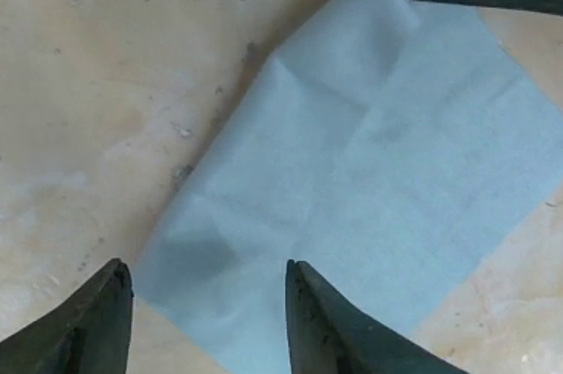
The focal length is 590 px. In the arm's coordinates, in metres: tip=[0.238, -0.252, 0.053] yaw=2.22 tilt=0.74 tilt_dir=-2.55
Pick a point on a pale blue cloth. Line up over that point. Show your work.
Pale blue cloth: pixel (390, 144)
Where the gripper would land: (204, 246)
Gap right in the image: about 0.059 m
Gap up in the image: about 0.033 m
Image right, in the arm's axes = (cos(yaw), sin(yaw)) = (cos(2.22), sin(2.22)) = (-0.605, 0.797)
Image up, in the arm's axes = (-sin(yaw), cos(yaw)) = (-0.797, -0.605)
Move = gap right * image right + gap up * image up = 0.059 * (-0.605, 0.797) + 0.033 * (-0.797, -0.605) = (-0.062, 0.027) m
Goal = tip + move = (0.238, -0.252) + (-0.062, 0.027) = (0.176, -0.225) m
Distance to move = sqrt((-0.062)^2 + 0.027^2) = 0.068 m
Lined up already (within 0.02 m)? 0.068 >= 0.02, so no
